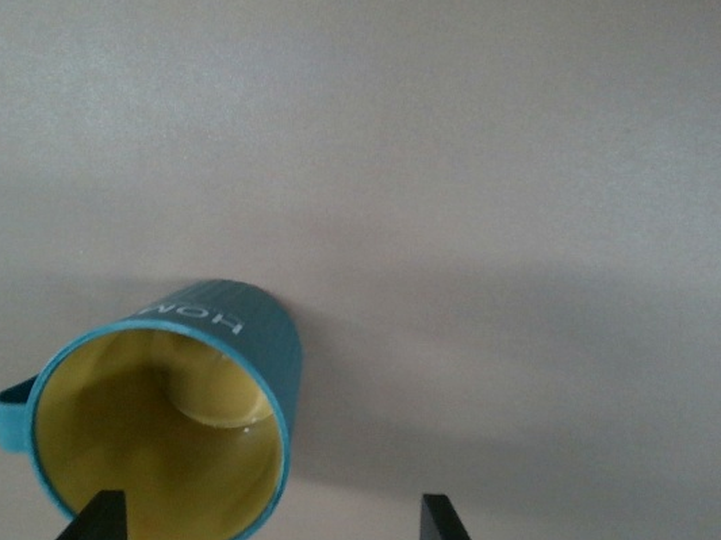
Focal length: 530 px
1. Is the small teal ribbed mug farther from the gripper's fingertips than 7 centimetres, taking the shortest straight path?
yes
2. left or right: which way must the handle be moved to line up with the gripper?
right
